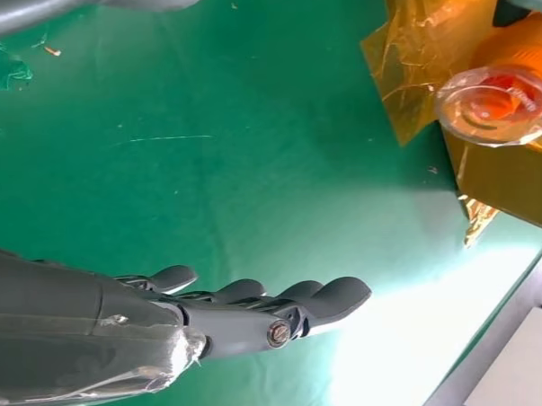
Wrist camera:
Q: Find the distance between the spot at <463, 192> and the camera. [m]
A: 0.392
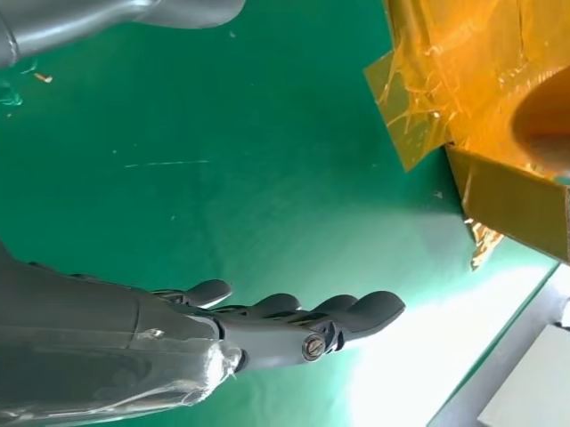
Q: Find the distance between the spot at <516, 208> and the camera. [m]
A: 0.333
